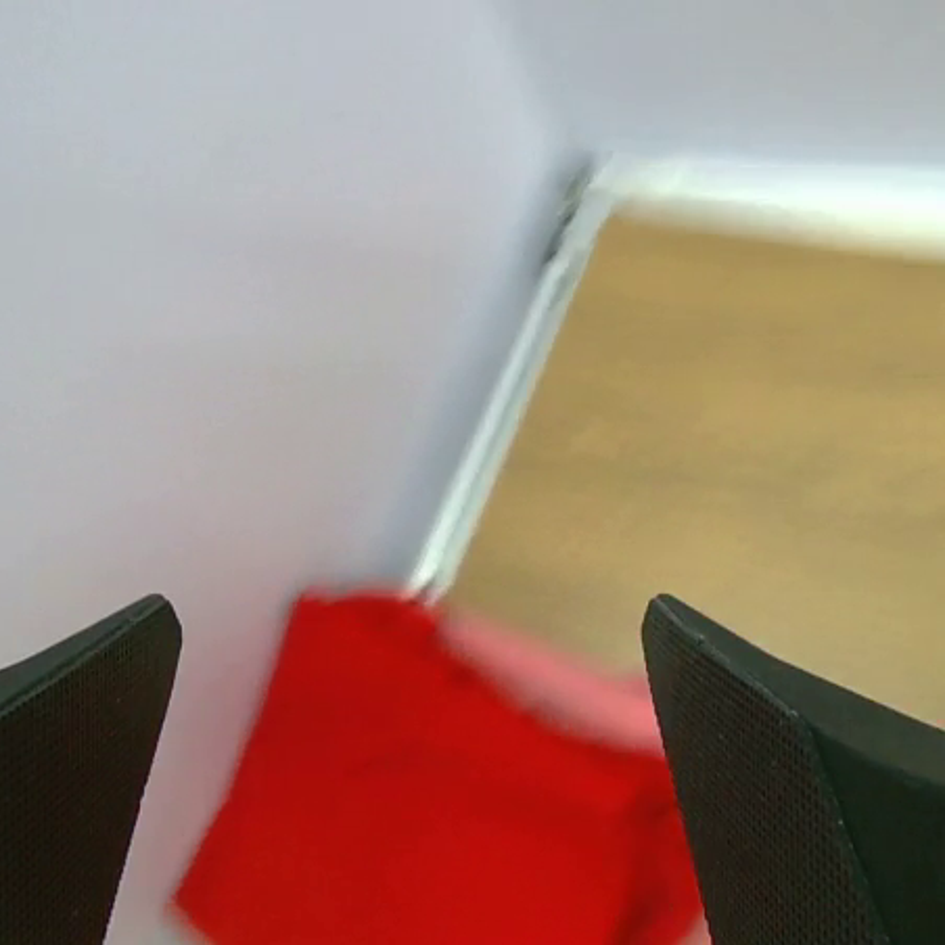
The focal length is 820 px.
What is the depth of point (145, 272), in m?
0.321
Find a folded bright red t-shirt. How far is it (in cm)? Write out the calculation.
Location: (435, 826)
Endpoints: (242, 760), (680, 942)
Size in the image = √((680 − 242)² + (942 − 760)²) = 474 px
Actual size ≈ 24.0 cm
Depth = focal length × actual size ÷ size in the image = 820 × 24.0 ÷ 474 = 41.5 cm
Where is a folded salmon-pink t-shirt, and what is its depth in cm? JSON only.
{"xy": [592, 701], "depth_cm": 39.9}
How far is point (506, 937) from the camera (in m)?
0.358
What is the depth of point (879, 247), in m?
0.453
